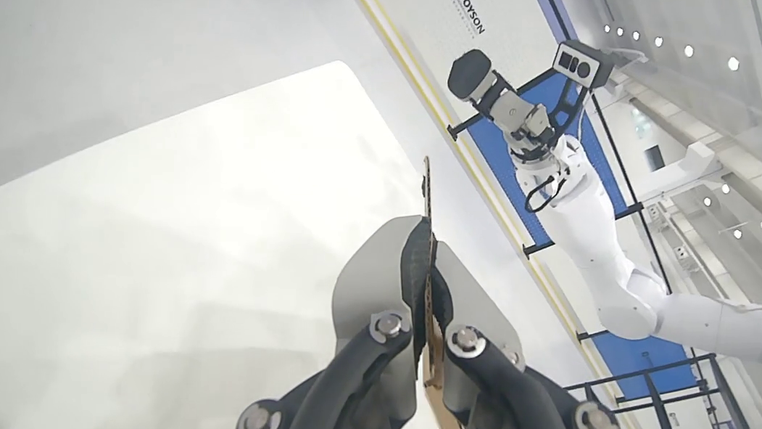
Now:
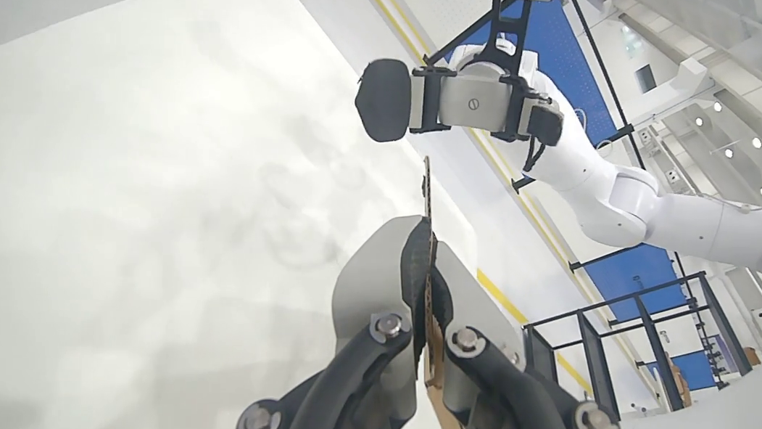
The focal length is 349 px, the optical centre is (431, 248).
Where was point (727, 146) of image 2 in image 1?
[736, 227]
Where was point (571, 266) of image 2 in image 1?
[579, 336]
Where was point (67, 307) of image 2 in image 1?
[187, 349]
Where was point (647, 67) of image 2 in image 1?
[655, 148]
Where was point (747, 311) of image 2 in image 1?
[760, 398]
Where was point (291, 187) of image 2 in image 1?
[350, 253]
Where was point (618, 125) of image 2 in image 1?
[627, 202]
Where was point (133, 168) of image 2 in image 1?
[241, 234]
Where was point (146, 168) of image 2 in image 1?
[250, 234]
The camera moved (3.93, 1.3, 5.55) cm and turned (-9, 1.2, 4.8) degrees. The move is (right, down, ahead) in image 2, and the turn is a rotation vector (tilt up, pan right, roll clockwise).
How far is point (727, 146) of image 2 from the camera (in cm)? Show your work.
Same point in image 1: (736, 227)
Lens distortion: too large to triangulate
Depth ≈ 462.0 cm
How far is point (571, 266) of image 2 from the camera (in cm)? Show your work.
Same point in image 1: (579, 336)
Lens distortion: small
With the camera's turn undone = (579, 336) rotated by (9, -1.2, -4.8) degrees = (571, 267)
Disparity in y = 267 - 266 = 1 px, too small to triangulate
Depth ≈ 380.2 cm
